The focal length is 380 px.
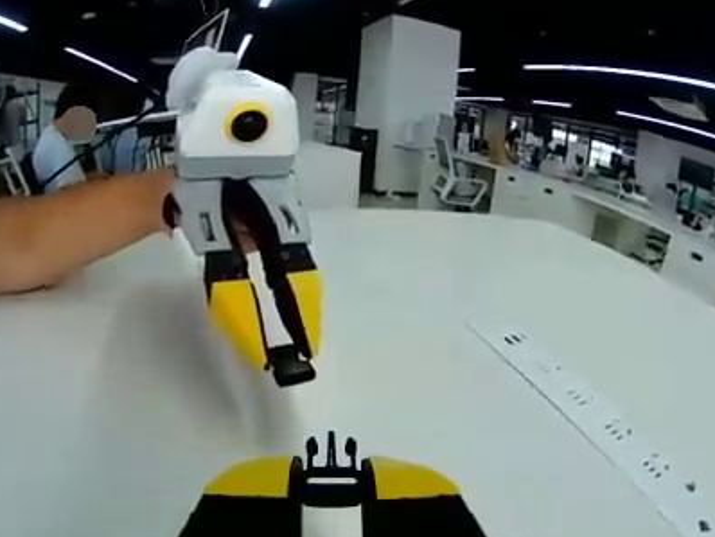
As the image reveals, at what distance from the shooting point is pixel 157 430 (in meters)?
0.174

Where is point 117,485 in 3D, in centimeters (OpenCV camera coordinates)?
(-11.5, 10.4, 13.3)

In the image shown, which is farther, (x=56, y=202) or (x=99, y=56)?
(x=99, y=56)

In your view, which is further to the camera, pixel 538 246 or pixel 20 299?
pixel 538 246

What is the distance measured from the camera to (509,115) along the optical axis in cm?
520.0

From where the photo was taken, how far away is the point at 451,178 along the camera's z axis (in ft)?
10.231

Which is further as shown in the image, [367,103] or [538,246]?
[367,103]

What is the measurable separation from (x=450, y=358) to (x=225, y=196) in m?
0.199

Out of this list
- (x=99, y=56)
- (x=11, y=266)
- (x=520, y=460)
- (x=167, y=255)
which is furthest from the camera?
(x=99, y=56)

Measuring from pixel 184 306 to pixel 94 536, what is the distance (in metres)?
0.226

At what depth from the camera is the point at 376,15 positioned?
4.328 meters

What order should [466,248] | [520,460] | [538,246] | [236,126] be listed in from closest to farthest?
[520,460] < [236,126] < [466,248] < [538,246]

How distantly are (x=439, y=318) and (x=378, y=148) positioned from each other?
453.4 centimetres

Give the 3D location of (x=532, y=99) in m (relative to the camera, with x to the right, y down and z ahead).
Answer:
(2.792, -2.700, 5.107)

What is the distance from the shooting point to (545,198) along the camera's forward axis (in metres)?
2.361

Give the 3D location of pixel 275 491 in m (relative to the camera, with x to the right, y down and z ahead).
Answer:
(-0.020, 0.056, 0.082)

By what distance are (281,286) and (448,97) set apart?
5.106 metres

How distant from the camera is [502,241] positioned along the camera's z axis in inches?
24.29

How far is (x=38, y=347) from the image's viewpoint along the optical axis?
0.709 ft

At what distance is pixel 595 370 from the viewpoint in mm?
269

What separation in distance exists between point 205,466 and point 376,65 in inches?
205.52

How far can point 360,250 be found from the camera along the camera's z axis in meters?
0.491

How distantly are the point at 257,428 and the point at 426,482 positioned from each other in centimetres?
13.3
